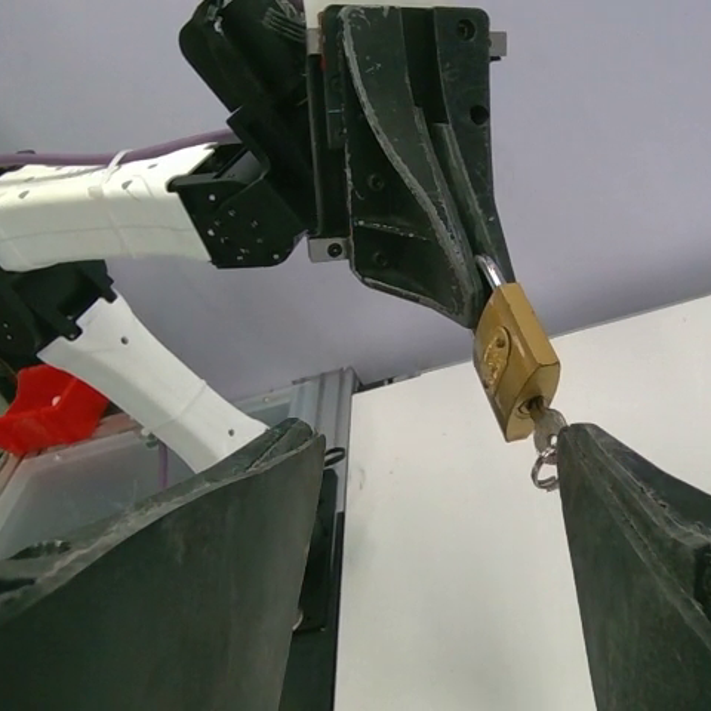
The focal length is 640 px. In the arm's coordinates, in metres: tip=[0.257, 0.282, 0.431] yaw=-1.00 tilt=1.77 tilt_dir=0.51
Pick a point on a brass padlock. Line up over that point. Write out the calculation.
Brass padlock: at (516, 359)
Going straight down, the gripper lands: below the image
Offset right in the image ≈ 0.020 m
Offset up in the image ≈ 0.029 m
Image right, in the arm's axes = (cos(yaw), sin(yaw)) = (cos(-1.00), sin(-1.00)) = (0.540, -0.841)
Image up, in the arm's axes = (-sin(yaw), cos(yaw)) = (0.841, 0.540)
Move = offset right × image right + offset up × image up = 0.020 × (0.540, -0.841) + 0.029 × (0.841, 0.540) = (0.035, -0.001) m
New position = tip + move = (0.257, 0.282) + (0.035, -0.001) = (0.292, 0.281) m
Length of the move = √(0.035² + (-0.001)²) = 0.035 m
Lined up before moving (within 0.02 m)? 0.035 ≥ 0.02, so no
